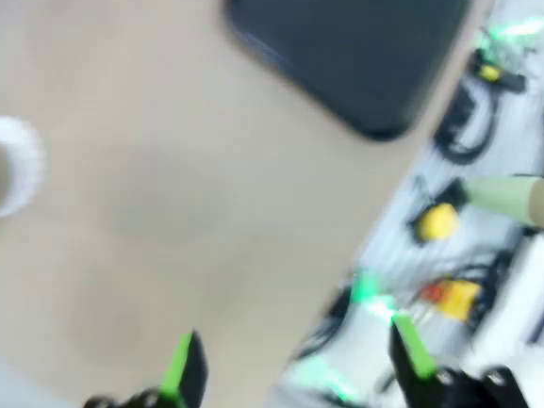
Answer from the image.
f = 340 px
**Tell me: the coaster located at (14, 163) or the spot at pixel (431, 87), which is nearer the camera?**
It looks like the coaster located at (14, 163) is nearer.

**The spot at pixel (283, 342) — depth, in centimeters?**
Approximately 38.0 centimeters.

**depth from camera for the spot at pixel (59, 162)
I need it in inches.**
The depth is 10.8 inches.

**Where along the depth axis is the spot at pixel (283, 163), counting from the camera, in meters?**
Its depth is about 0.347 meters.

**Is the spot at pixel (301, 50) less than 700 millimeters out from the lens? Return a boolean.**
true

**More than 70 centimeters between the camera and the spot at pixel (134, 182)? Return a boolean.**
false

